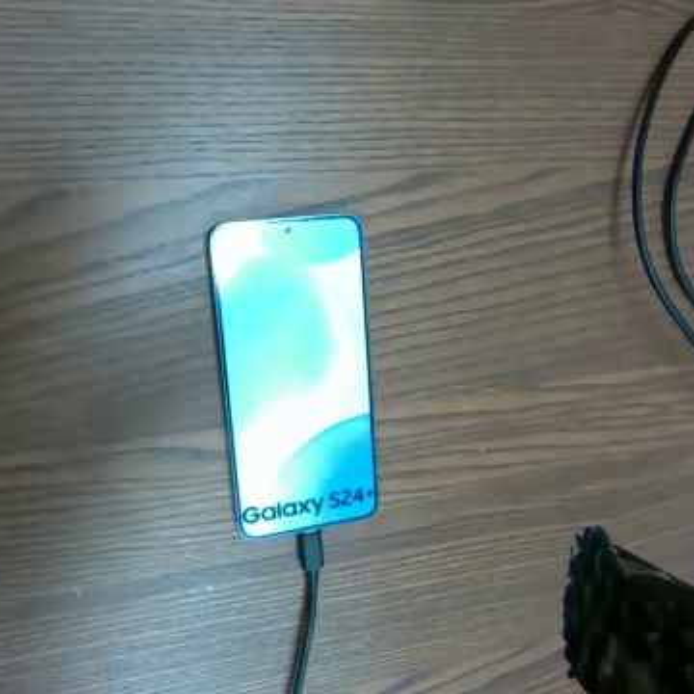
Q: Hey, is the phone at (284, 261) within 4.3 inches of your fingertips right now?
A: nope
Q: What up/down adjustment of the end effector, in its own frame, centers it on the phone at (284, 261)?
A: down 0.9 inches
